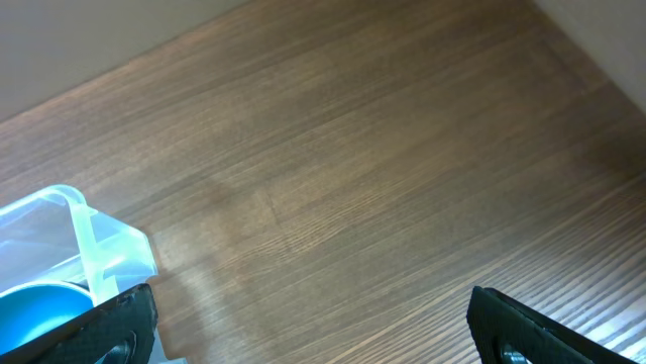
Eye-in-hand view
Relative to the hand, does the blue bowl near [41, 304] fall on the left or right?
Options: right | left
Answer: left
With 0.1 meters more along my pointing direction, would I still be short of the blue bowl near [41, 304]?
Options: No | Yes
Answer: Yes
